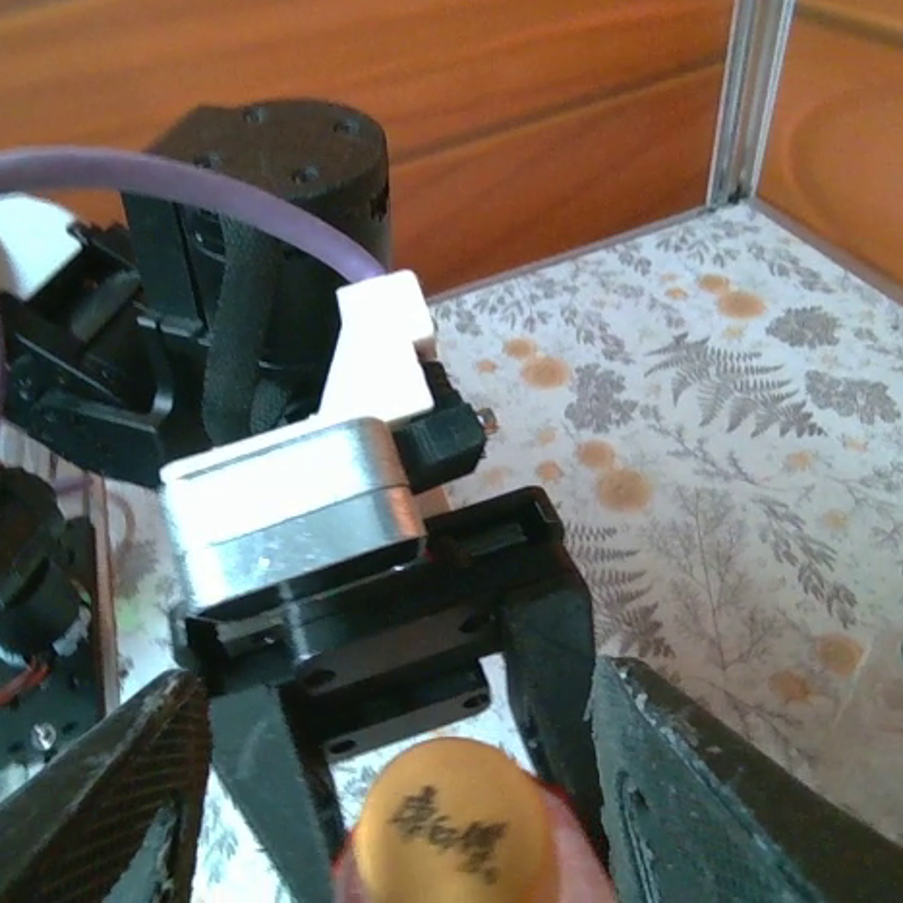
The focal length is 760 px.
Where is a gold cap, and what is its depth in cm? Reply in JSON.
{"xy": [453, 826], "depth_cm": 10.8}
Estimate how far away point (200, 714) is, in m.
0.091
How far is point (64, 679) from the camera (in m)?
0.509
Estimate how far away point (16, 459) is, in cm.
68.8
